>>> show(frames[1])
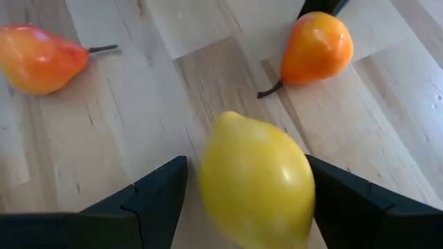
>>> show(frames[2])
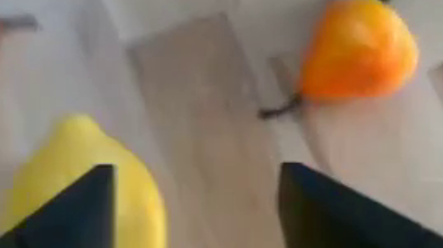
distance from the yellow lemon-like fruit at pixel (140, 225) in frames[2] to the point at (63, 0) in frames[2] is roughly 98 millimeters
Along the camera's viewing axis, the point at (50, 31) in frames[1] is 131 millimeters out.
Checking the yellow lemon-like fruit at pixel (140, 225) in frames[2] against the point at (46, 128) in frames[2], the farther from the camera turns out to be the point at (46, 128) in frames[2].
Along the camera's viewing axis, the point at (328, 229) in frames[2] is 86 millimeters out.
